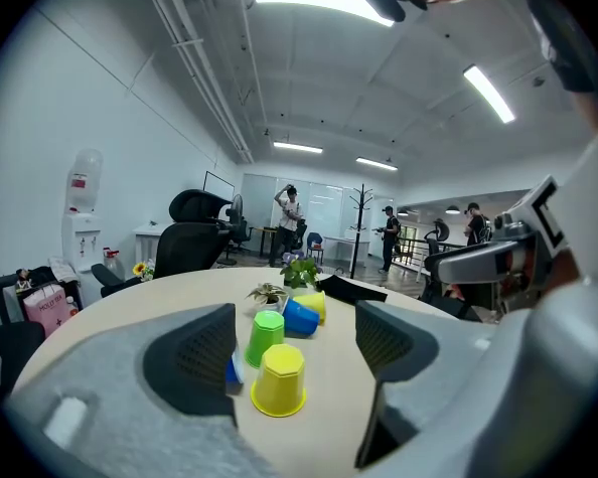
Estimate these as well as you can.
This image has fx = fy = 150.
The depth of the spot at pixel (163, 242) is 40 centimetres.
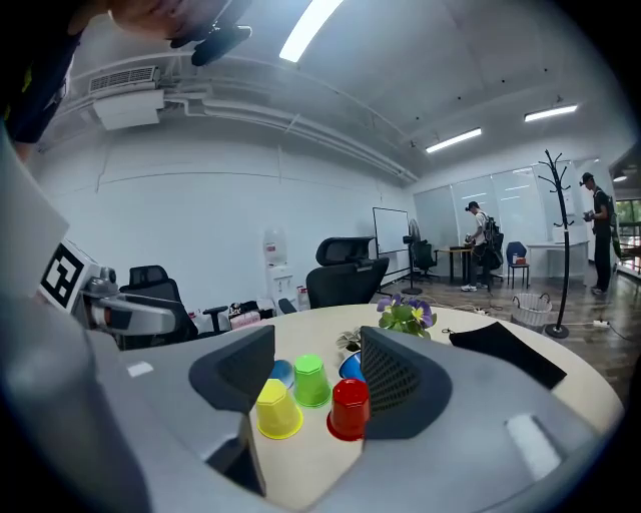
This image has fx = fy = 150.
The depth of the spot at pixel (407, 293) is 263 centimetres.
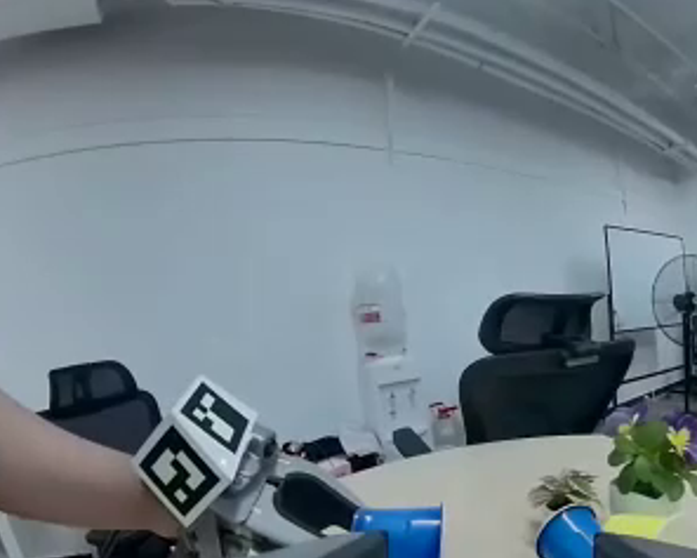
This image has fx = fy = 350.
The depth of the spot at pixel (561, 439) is 57 centimetres.
